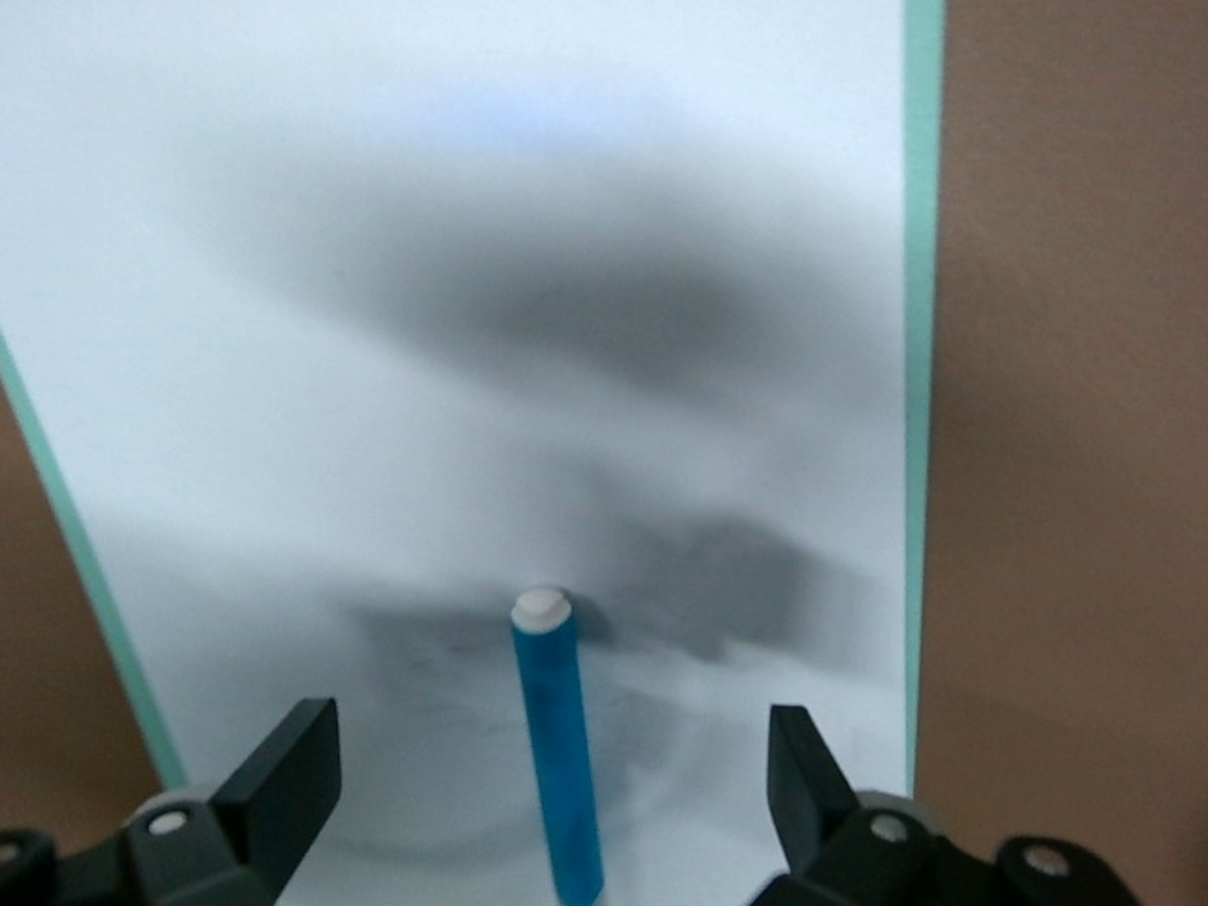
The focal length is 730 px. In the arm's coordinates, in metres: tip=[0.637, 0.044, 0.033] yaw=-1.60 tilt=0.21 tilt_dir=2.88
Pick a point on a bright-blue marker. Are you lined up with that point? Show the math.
Bright-blue marker: at (555, 746)
Spot straight below the gripper: (568, 665)
Gap right in the image ≈ -0.004 m
Gap up in the image ≈ -0.024 m
Image right, in the arm's axes = (cos(yaw), sin(yaw)) = (cos(-1.60), sin(-1.60)) = (-0.029, -1.000)
Image up, in the arm's axes = (-sin(yaw), cos(yaw)) = (1.000, -0.029)
Move = gap right × image right + gap up × image up = -0.004 × (-0.029, -1.000) + (-0.024) × (1.000, -0.029) = (-0.024, 0.005) m
Target = tip + move = (0.637, 0.044) + (-0.024, 0.005) = (0.613, 0.049) m
Length of the move = √((-0.024)² + 0.005²) = 0.025 m
Lined up (within 0.02 m)? 0.025 ≥ 0.02, so no
